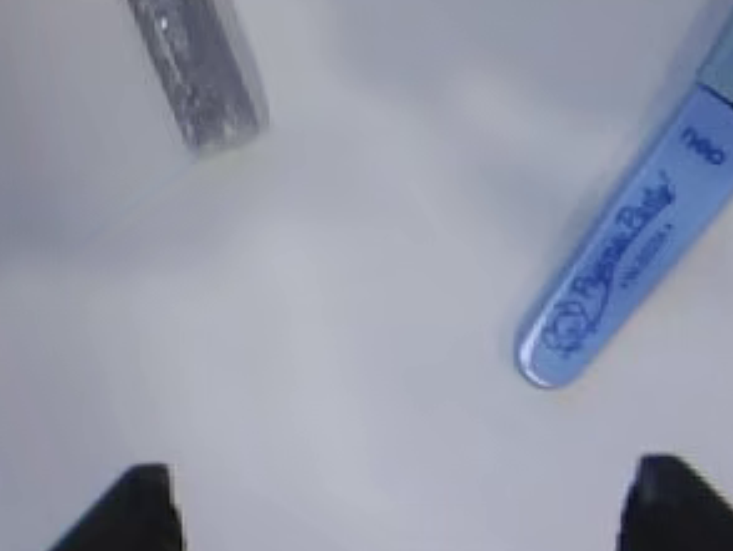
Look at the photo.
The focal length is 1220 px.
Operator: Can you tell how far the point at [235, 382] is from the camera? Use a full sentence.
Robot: From the lens, the point at [235, 382] is about 28.6 centimeters away.
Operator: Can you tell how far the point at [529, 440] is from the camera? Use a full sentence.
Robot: From the lens, the point at [529, 440] is about 25.9 centimeters away.
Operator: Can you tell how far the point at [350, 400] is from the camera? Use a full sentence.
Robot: From the lens, the point at [350, 400] is about 27.4 centimeters away.
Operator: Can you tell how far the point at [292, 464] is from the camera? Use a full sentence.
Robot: From the lens, the point at [292, 464] is about 28.6 centimeters away.
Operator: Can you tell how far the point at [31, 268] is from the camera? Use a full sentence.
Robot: From the lens, the point at [31, 268] is about 30.1 centimeters away.
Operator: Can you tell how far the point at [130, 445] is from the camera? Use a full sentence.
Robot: From the lens, the point at [130, 445] is about 30.4 centimeters away.
